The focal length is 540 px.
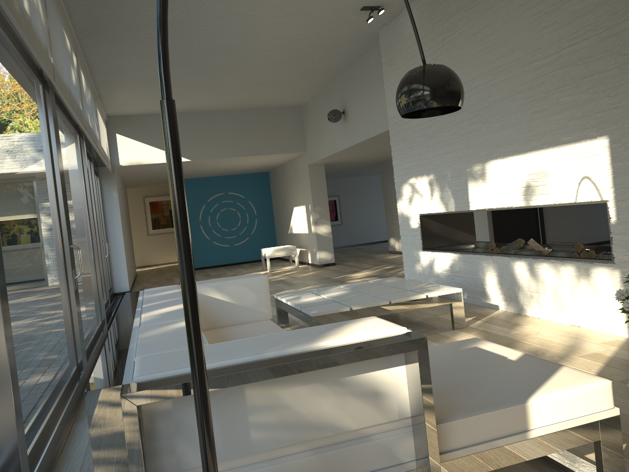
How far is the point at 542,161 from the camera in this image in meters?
4.02

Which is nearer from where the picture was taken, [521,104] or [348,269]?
[521,104]

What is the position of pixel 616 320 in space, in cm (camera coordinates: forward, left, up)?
(354, -196, -59)

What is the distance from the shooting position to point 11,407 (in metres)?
1.96

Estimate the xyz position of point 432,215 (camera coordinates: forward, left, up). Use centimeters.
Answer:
(600, -130, 15)

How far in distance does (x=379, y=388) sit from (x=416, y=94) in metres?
1.21

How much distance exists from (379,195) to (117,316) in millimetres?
13517

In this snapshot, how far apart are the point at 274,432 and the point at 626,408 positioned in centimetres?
179

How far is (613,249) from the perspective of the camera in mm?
3488

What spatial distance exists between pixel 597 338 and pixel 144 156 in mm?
7846

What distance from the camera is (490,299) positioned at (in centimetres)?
485

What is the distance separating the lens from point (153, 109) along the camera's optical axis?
9.07 metres

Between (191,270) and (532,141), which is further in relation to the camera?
(532,141)

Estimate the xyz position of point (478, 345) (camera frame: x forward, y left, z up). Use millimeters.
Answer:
(2299, -691, -492)

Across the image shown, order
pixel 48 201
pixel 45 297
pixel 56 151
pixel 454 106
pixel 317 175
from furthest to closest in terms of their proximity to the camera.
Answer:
pixel 317 175, pixel 56 151, pixel 48 201, pixel 45 297, pixel 454 106

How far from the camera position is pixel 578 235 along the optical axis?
8.75 meters

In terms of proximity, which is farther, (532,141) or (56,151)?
(532,141)

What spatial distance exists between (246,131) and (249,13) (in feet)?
15.1

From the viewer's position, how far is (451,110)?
2.37m

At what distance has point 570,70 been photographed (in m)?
3.66

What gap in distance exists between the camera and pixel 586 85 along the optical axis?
3.55m

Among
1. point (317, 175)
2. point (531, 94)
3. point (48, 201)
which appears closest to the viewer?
point (48, 201)

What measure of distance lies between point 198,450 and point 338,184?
14.0 m
